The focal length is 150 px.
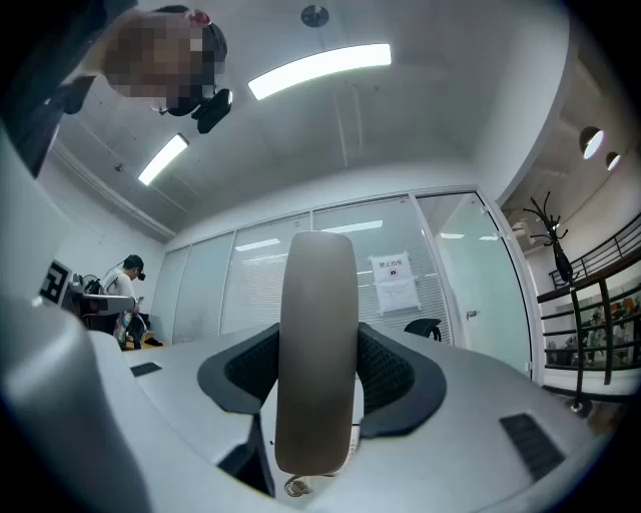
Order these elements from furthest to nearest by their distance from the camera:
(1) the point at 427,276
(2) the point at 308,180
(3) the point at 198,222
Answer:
1. (3) the point at 198,222
2. (2) the point at 308,180
3. (1) the point at 427,276

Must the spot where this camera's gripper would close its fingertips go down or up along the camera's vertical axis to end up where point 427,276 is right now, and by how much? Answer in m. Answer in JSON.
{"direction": "down", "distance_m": 0.132}

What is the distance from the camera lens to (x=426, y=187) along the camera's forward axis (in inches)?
52.35

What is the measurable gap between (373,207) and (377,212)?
0.072 m

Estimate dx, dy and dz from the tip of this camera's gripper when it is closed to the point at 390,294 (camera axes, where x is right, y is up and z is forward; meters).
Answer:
(0.540, -0.264, 0.978)

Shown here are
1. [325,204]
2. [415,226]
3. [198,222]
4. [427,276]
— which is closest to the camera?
[427,276]

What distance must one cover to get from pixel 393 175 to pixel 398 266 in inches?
40.84

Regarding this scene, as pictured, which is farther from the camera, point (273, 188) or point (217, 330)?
point (273, 188)

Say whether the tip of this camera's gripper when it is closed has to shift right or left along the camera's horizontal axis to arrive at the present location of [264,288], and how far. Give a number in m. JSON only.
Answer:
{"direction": "left", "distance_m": 0.524}

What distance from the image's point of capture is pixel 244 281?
1.461 metres

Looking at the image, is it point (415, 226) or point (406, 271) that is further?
point (415, 226)

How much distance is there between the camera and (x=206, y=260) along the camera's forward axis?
1.747 meters

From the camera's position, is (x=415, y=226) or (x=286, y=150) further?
(x=286, y=150)

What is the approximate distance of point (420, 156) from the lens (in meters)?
1.489

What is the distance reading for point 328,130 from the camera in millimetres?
1723

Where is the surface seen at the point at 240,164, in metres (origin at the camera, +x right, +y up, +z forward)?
(-1.273, 1.406, 2.052)

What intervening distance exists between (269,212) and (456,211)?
2.048m

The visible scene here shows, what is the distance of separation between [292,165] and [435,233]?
1.963 meters

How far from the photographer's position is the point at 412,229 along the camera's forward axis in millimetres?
1235

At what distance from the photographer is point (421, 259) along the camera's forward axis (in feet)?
3.681

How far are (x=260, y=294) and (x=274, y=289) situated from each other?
0.159m

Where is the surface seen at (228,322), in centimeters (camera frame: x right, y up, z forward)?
(-93.4, -70.4, 132.3)

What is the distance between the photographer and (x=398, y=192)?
1.386 meters

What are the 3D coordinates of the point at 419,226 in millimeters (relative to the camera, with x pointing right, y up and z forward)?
(895, 237, 1227)

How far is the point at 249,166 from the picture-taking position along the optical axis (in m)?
2.098

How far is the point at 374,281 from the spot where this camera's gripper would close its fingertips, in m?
1.151

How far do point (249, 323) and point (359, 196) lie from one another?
1.647m
